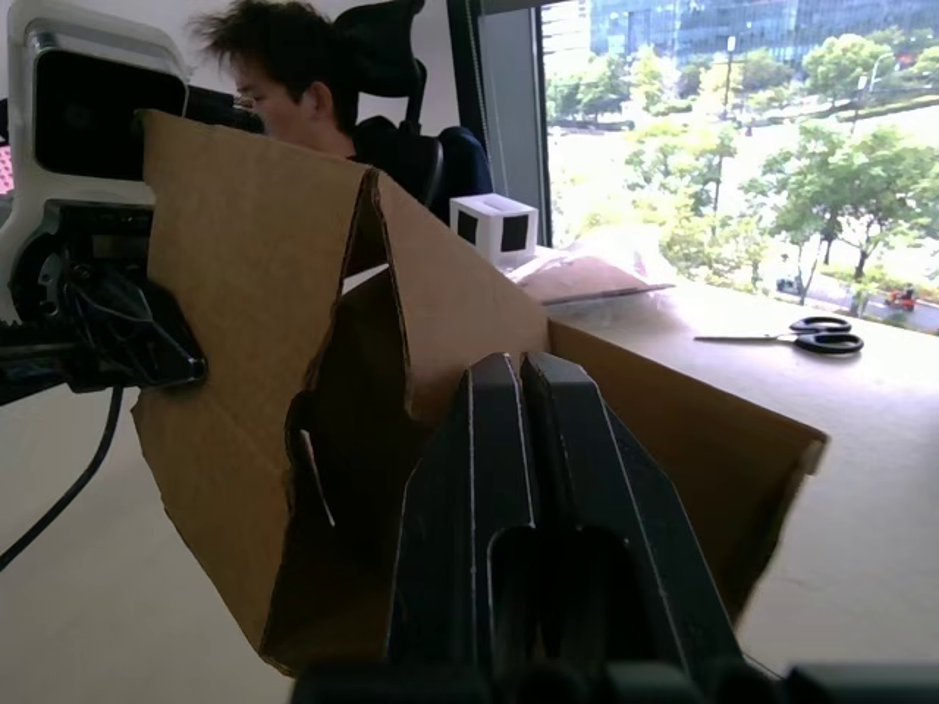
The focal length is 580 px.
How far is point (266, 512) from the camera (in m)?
0.108
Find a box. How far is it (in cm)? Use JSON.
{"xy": [282, 462], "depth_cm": 10.2}
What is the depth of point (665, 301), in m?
0.576
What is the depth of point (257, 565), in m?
0.111
